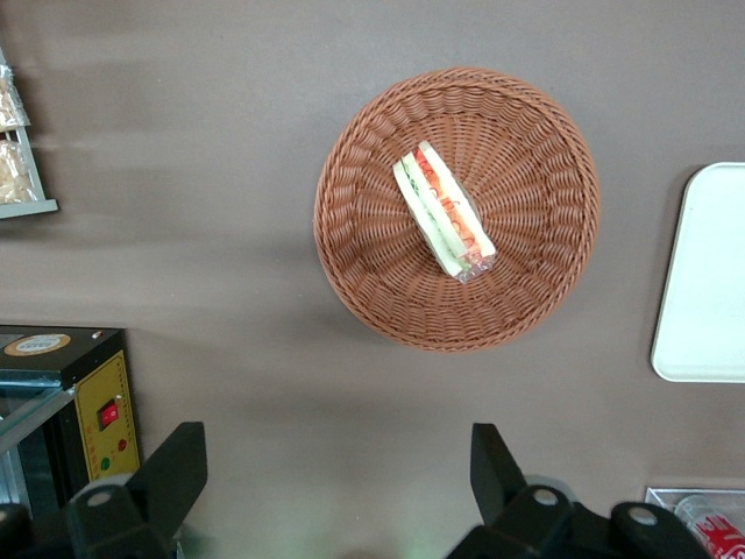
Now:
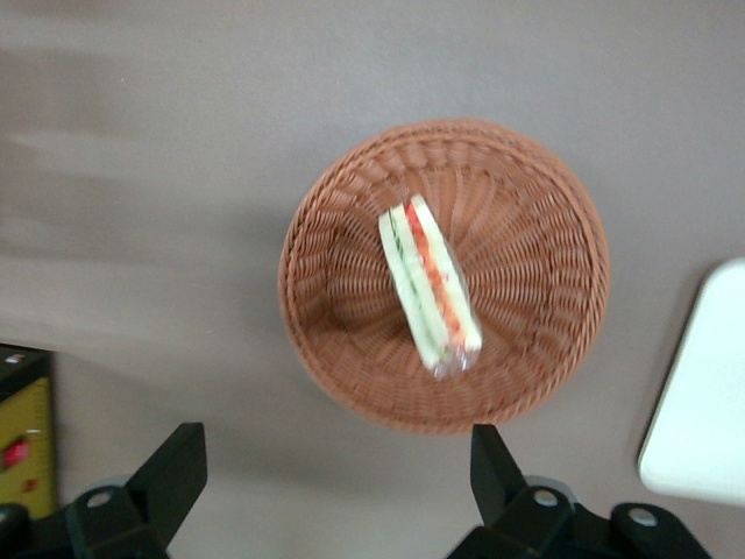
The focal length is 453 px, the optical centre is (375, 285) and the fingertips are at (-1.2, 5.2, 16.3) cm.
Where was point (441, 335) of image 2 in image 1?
[460, 247]
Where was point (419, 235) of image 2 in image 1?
[430, 173]
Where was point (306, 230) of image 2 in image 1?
[333, 183]
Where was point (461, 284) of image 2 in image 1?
[471, 207]
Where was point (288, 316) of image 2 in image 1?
[326, 261]
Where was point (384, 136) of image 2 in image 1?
[389, 92]
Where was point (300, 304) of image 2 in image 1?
[335, 250]
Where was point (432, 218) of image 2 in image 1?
[439, 157]
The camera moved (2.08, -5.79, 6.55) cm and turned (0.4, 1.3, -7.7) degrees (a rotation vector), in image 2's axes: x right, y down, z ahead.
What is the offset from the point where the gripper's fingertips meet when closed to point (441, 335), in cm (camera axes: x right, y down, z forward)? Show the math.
Match in image 1: (460, 247)
Lens distortion: small
Corrected for the turn = (460, 247) rotated by (-0.4, -1.3, 7.7) degrees = (453, 261)
Shift in y = 261 − 335 = -74 px
Pixels from centre = 261 − 285 = -24 px
Depth = (focal length × move down − pixels from centre × move ahead) / shift = (453 × (-5.79) − (-24) × 6.55) / (-74) = (-2622.87 − (-157.2)) / (-74) = -2465.67 / (-74) = 33.3 cm
Right of the camera = (x − centre x) × depth / focal length = (441 − 375) × 33.3 / 453 = 4.9 cm
Down from the camera = (y − centre y) × depth / focal length = (335 − 285) × 33.3 / 453 = 3.7 cm
From the fingertips = (right, down, depth) − fingertips = (4.9, 3.7, 33.3) − (-1.2, 5.2, 16.3) = (6.1, -1.5, 17.0) cm
Would the fingertips close on that exact spot? no
